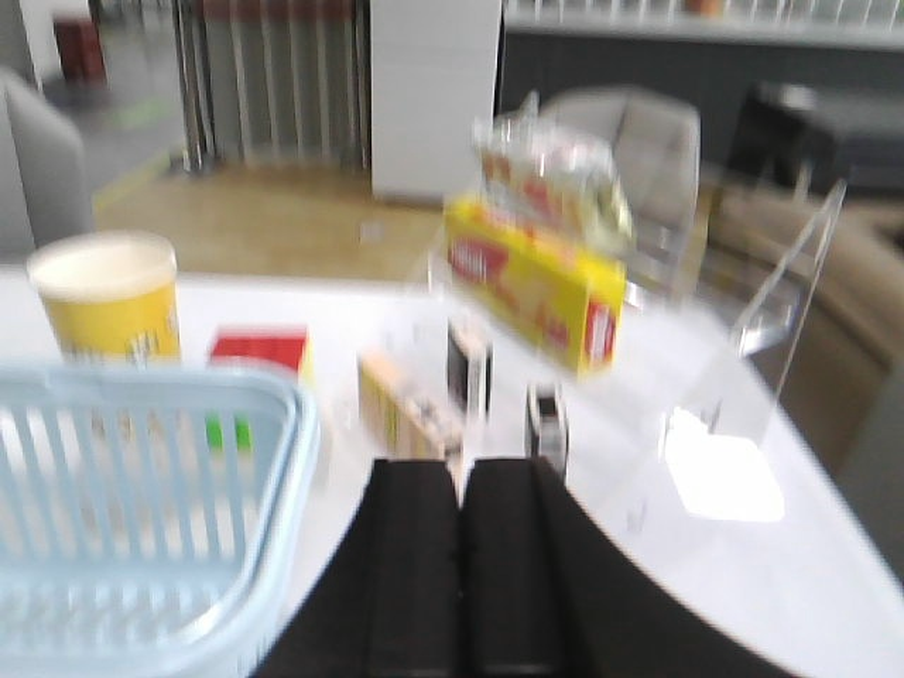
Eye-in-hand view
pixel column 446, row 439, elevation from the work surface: 3.4 inches
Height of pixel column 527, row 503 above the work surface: 14.5 inches
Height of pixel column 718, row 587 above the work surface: 0.0 inches
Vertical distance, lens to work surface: 17.2 inches
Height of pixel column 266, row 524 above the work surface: 7.0 inches
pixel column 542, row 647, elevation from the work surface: 14.7 inches
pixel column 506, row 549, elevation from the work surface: 14.6 inches
